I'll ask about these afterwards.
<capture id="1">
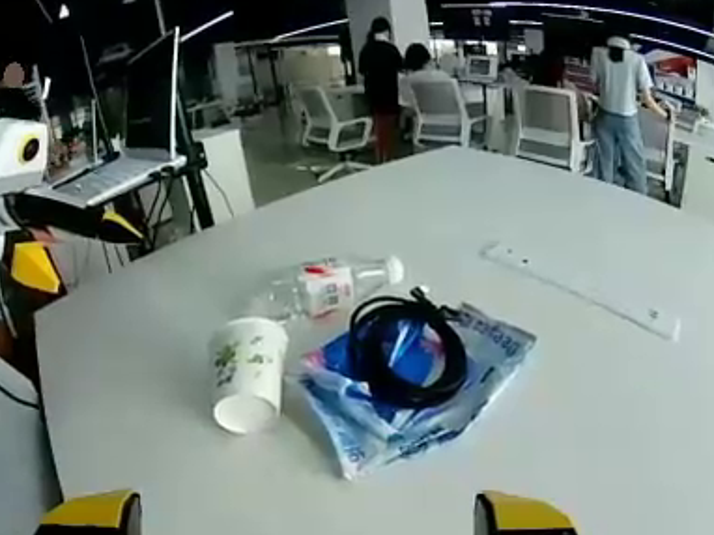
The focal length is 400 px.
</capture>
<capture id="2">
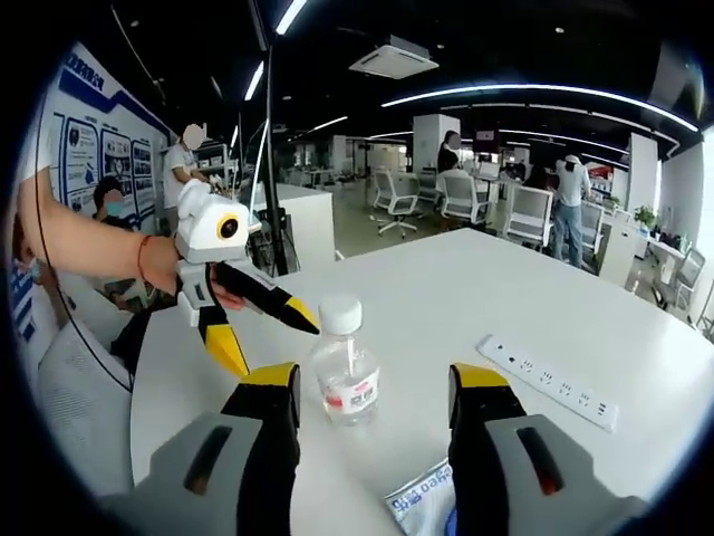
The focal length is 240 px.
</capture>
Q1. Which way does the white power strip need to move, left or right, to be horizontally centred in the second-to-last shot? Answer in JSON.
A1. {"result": "left"}

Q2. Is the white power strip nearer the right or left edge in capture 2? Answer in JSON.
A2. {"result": "right"}

